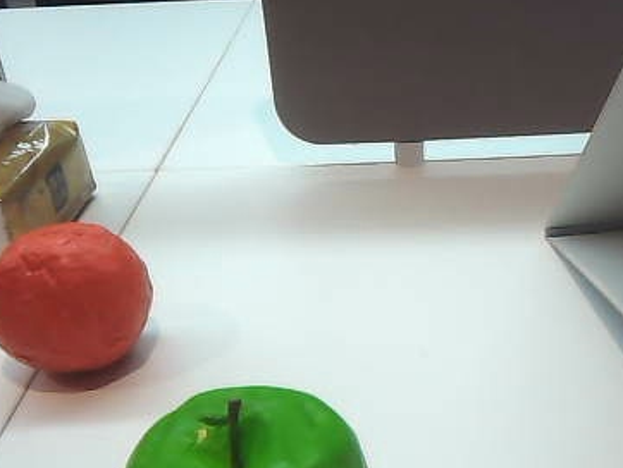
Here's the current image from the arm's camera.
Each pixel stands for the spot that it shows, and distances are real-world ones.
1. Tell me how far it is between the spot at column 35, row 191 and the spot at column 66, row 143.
2.3 inches
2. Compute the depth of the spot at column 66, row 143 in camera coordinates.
21.6 inches
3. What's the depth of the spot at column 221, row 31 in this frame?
41.5 inches
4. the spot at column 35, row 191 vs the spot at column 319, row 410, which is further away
the spot at column 35, row 191
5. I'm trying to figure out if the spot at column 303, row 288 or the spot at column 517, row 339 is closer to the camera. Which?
the spot at column 517, row 339
